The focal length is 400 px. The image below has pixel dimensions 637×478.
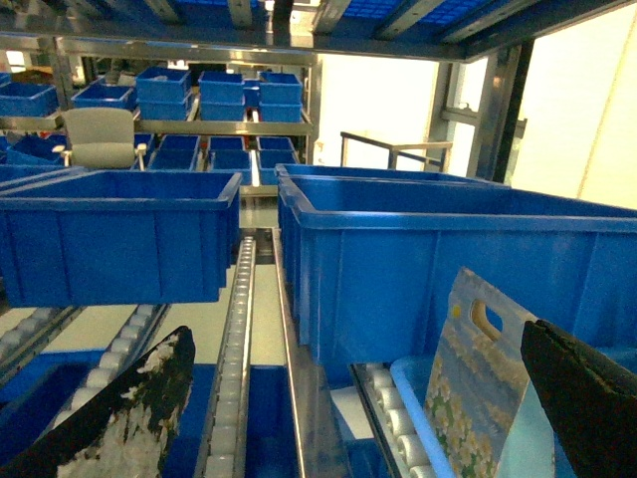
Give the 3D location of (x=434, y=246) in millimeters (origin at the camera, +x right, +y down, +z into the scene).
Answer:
(109, 0, 411)

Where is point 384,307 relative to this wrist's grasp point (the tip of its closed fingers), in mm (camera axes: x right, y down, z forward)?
(51, 42, 324)

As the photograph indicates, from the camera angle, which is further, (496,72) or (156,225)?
(496,72)

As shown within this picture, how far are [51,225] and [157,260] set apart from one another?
15.1cm

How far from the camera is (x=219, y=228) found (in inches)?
24.41

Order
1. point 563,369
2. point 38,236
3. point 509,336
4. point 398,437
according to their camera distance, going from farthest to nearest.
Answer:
point 38,236
point 398,437
point 509,336
point 563,369

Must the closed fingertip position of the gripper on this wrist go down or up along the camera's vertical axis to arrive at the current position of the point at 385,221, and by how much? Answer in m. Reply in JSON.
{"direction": "up", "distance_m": 0.046}

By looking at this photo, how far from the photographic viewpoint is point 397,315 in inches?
16.92

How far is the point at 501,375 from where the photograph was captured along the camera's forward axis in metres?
0.273

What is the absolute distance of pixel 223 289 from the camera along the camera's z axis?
0.761m

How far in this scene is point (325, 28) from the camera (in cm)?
83.6

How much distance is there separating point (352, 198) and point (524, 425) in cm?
51.7

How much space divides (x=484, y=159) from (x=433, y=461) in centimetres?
77.9

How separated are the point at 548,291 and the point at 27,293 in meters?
0.720

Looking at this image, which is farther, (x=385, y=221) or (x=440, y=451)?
(x=385, y=221)

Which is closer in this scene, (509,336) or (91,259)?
(509,336)

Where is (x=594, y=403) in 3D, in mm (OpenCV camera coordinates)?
(53, 31, 78)

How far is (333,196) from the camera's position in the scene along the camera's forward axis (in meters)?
0.713

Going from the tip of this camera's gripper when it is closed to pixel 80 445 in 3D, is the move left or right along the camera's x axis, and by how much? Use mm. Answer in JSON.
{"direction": "left", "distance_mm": 48}

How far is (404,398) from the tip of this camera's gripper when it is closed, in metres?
0.304

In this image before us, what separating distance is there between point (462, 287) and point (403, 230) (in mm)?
88

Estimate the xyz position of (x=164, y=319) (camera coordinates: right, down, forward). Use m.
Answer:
(-0.295, 0.132, 0.717)

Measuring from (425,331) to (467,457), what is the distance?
6.06 inches

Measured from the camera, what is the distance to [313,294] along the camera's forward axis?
411mm

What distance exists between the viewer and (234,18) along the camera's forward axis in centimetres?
78.5

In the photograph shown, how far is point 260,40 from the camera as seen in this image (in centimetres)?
85.7

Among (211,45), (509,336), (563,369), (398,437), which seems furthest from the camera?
(211,45)
